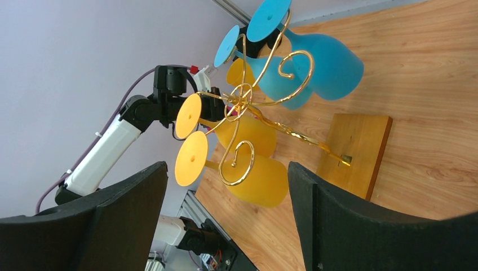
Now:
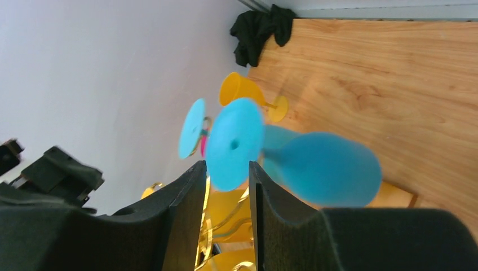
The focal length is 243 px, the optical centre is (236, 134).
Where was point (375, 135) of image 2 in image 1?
[355, 89]
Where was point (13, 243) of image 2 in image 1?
on the gripper
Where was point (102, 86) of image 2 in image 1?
[121, 76]
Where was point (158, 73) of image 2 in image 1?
hidden
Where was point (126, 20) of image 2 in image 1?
[148, 23]
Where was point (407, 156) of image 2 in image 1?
[381, 95]
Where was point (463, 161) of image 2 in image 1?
[419, 86]
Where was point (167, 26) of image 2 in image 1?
[180, 32]
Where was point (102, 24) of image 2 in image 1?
[128, 24]
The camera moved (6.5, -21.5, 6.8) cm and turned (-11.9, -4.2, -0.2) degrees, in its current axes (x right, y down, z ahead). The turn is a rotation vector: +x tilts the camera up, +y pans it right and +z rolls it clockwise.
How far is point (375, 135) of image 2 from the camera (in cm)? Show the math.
Match in image 1: (355, 89)
Lens distortion: small
With the camera's turn undone = (355, 89) rotated by (11.9, 4.2, 0.2) degrees = (387, 31)
Disparity in y = 31 - 135 = -104 px
Pixels from centre = 31 - 134 = -103 px
Depth = (focal length * move down - pixels from centre * move ahead) / disparity = (243 * (-21.5) - (-103) * 6.8) / (-104) = (-5224.5 - (-700.4)) / (-104) = -4524.1 / (-104) = 43.5 cm
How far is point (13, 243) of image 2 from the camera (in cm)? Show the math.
Match in image 1: it moves with the camera, so can't triangulate
Estimated depth: about 3.0 cm
